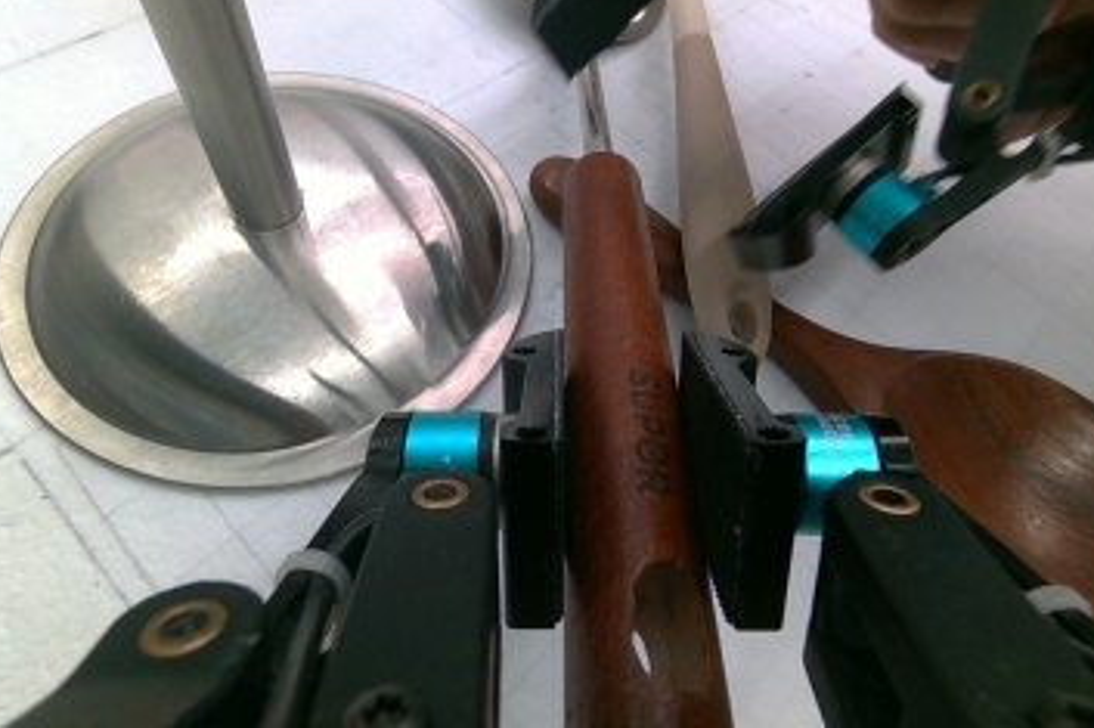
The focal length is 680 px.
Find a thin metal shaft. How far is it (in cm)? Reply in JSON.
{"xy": [246, 103], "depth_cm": 14.9}
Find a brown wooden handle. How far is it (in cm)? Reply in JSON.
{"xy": [646, 679], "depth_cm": 6.9}
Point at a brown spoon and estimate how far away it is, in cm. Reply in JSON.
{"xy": [1052, 472], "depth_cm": 18.8}
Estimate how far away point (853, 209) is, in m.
0.146
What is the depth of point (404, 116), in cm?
22.8
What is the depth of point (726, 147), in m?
0.205
